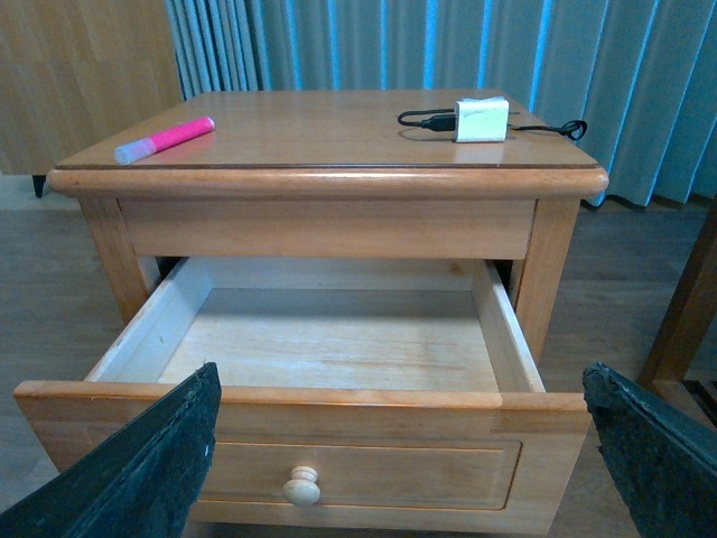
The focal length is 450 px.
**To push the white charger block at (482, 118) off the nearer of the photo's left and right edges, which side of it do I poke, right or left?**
Left.

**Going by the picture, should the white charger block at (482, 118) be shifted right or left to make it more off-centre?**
Right.

